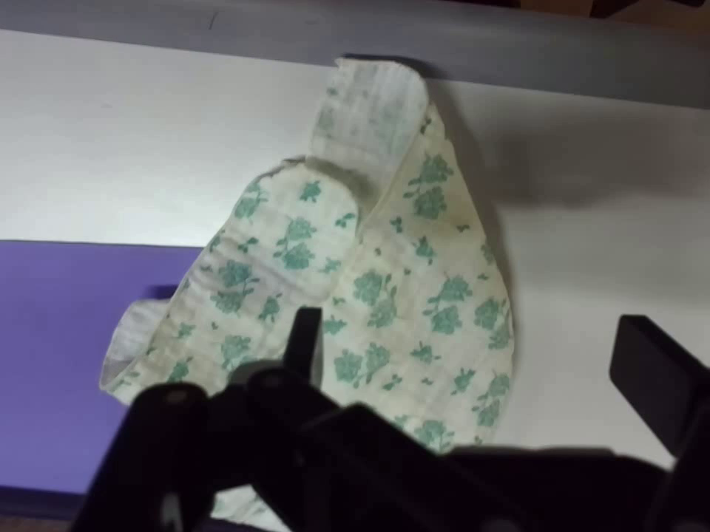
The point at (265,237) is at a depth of 10 in.
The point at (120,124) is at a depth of 10 in.
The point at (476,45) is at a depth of 10 in.
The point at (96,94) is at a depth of 10 in.
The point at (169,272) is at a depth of 11 in.
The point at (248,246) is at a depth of 10 in.
